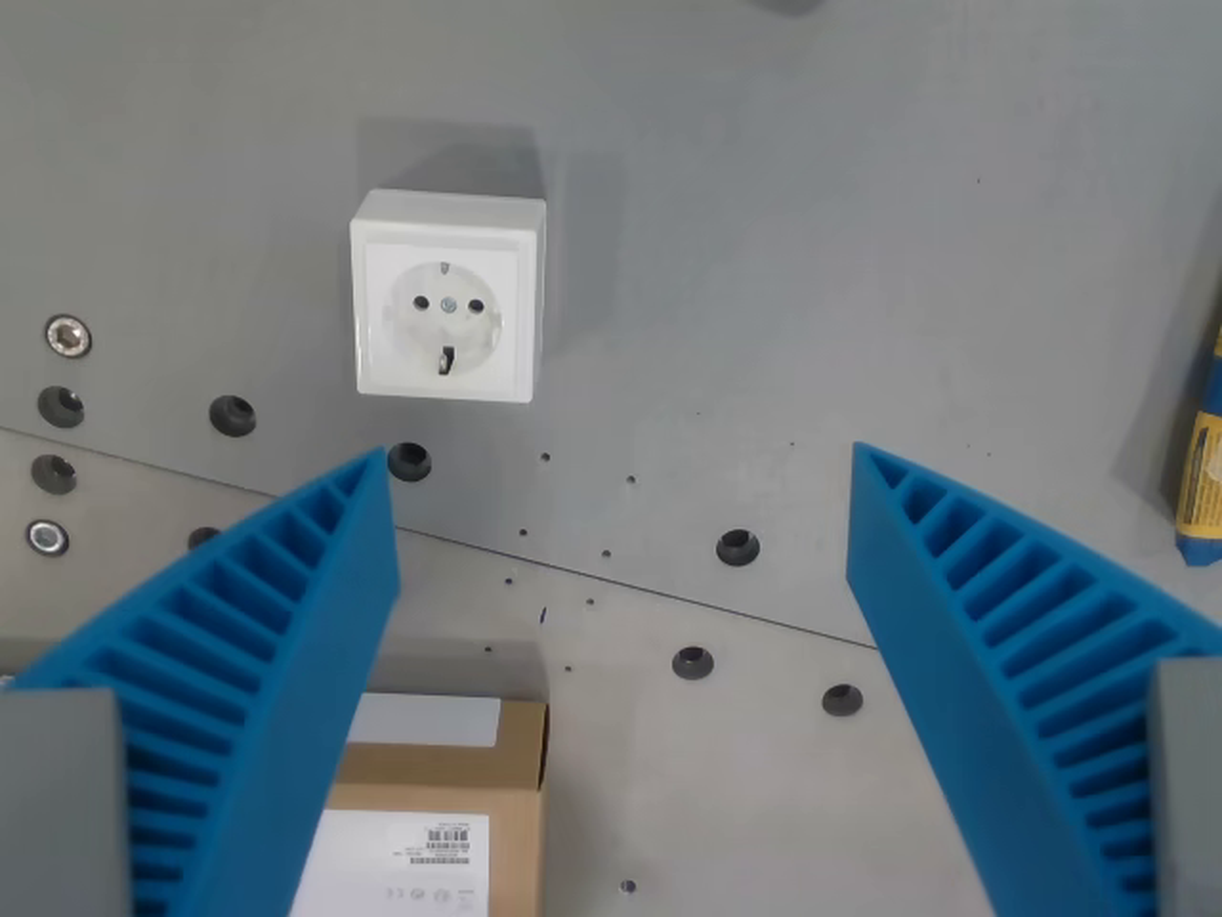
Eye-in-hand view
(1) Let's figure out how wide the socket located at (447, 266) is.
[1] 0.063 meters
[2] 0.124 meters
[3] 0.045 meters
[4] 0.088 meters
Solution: 1
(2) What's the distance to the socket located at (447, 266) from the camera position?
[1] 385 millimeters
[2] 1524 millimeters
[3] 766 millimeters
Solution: 1
